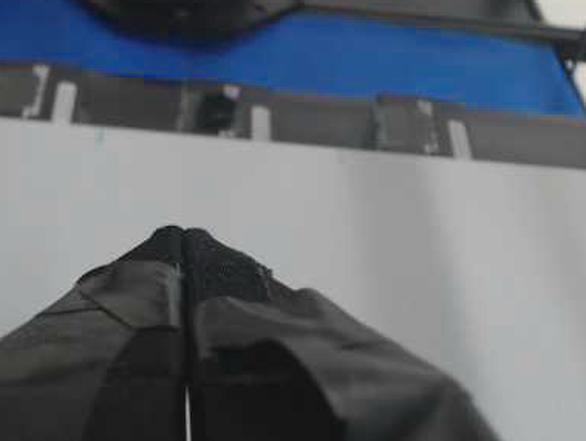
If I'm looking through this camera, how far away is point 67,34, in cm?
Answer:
70.4 cm.
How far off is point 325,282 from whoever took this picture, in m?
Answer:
0.346 m.
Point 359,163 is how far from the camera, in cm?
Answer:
40.4 cm.
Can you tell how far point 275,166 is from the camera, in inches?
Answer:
15.5 in.
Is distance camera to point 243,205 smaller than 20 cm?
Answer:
No.
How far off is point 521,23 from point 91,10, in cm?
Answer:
34.7 cm.
